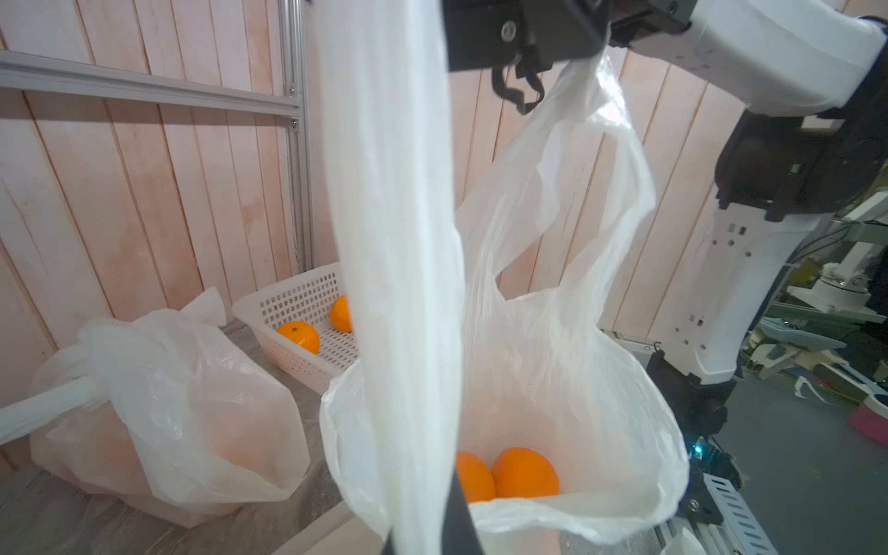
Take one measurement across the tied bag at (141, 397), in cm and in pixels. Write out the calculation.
Physical size ≈ 19.2 cm
Edge pixels: (121, 321), (175, 522)
Size in pixels = √((175 - 121)² + (522 - 321)²) = 208 px
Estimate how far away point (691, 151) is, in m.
0.59
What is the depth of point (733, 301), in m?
0.33
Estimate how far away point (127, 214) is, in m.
0.43
